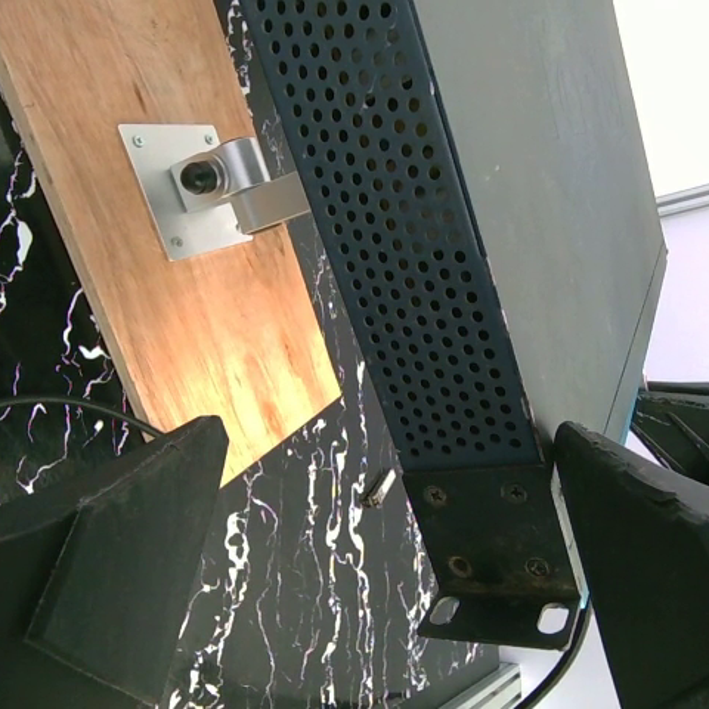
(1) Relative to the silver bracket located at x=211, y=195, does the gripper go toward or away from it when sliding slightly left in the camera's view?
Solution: toward
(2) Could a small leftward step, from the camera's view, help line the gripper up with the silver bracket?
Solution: yes
